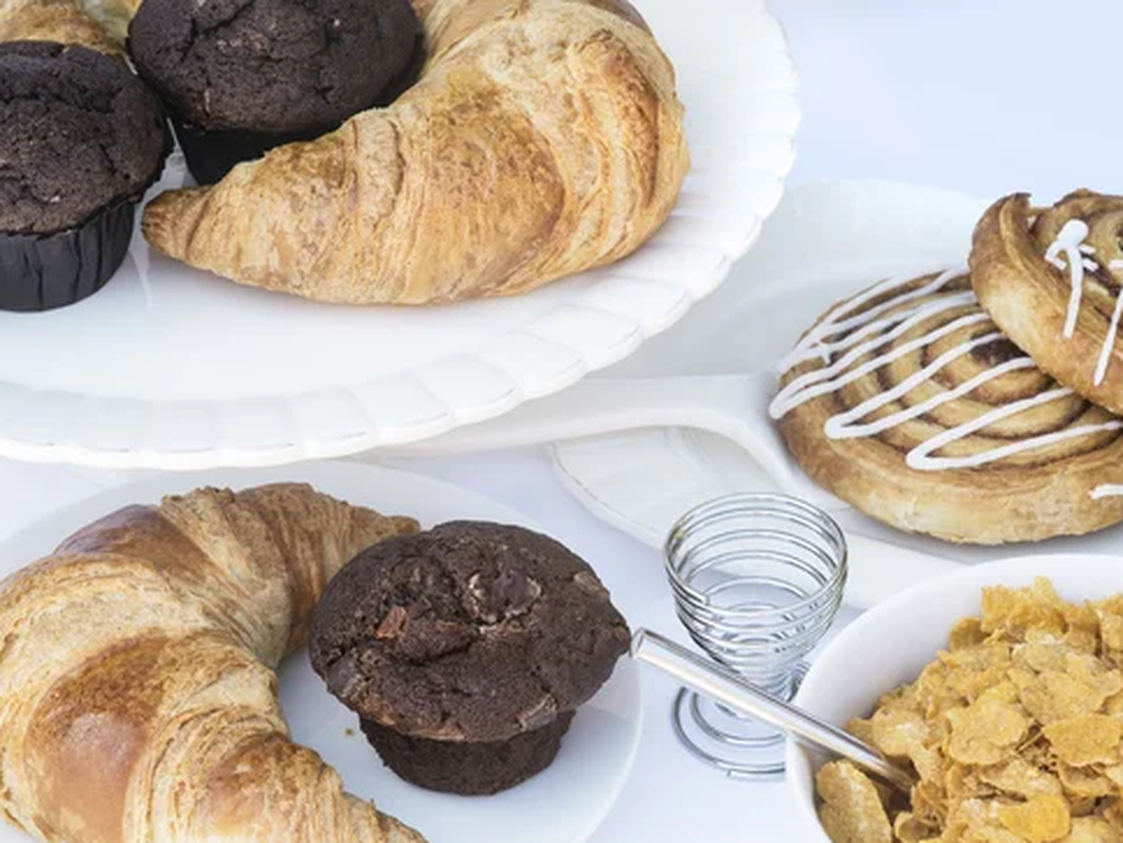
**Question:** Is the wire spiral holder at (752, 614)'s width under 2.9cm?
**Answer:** no

